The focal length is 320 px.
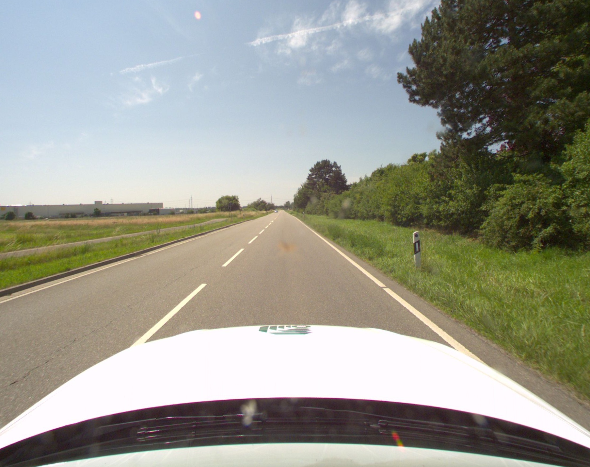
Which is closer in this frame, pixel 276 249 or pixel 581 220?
pixel 581 220

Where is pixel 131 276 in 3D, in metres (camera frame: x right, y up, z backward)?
(-4.16, -1.06, -7.96)

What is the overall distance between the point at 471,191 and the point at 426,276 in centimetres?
668

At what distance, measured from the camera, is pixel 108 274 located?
27.1 ft

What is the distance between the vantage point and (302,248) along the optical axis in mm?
12351

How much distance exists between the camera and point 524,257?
7.72m

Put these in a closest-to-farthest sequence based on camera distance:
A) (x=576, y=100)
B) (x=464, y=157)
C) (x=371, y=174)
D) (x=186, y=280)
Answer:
(x=186, y=280) → (x=576, y=100) → (x=464, y=157) → (x=371, y=174)

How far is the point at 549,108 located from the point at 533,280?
6609 mm

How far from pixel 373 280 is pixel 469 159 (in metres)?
10.2

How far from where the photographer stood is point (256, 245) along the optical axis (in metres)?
14.0

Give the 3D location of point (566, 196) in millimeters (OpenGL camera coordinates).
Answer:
(7432, 1029, -9040)

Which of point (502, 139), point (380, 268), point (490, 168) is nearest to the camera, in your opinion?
point (380, 268)

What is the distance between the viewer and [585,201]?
8253mm

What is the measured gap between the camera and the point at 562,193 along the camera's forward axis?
9011mm

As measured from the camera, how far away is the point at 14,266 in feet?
28.9

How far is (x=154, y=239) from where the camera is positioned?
16.4 meters

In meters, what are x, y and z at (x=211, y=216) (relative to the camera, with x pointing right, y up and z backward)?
(-18.31, 3.69, -68.04)

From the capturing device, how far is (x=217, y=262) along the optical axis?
30.8ft

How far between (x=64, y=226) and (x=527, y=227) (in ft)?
144

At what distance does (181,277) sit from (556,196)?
9.67m

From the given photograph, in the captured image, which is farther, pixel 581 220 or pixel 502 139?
pixel 502 139

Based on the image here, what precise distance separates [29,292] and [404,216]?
16.9 m

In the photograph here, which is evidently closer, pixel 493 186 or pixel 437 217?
pixel 493 186
